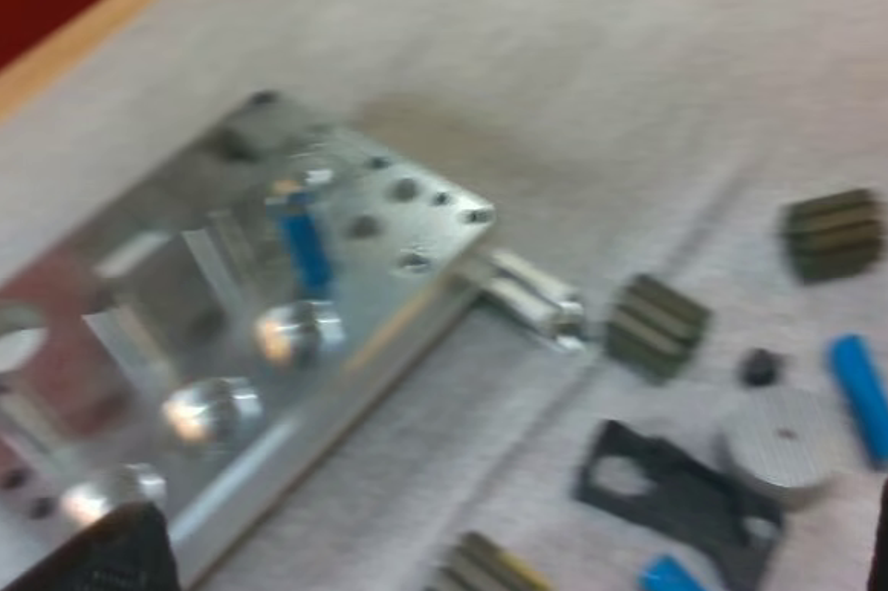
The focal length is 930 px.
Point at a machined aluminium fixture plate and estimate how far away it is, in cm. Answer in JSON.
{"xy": [158, 364], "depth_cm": 41.6}
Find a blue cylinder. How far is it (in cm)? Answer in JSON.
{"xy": [856, 374], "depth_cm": 41.8}
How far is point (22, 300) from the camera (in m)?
0.450
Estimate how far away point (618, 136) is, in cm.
53.9
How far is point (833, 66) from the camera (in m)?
0.553
